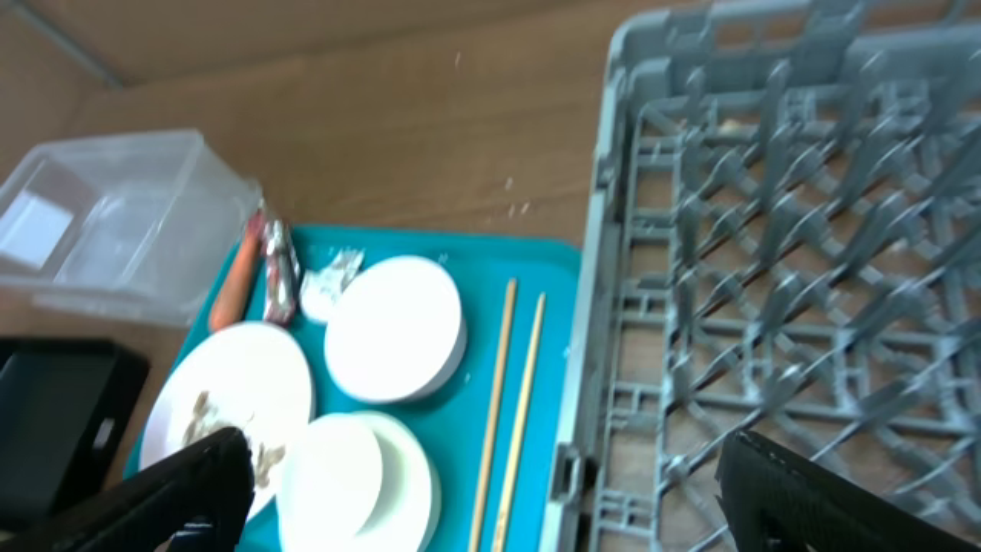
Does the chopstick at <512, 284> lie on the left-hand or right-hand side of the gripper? From what I can see, right.
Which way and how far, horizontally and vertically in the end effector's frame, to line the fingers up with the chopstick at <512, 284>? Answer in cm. Shift 2.1 cm right and 11.4 cm down.
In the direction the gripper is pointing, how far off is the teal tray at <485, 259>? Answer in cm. Around 34.6 cm to go.
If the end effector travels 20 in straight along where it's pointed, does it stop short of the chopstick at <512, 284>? No
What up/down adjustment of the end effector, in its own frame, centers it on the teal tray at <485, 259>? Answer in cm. Move 10.5 cm down.
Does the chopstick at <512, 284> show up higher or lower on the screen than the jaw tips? In the 2D image, the chopstick at <512, 284> appears higher than the jaw tips.
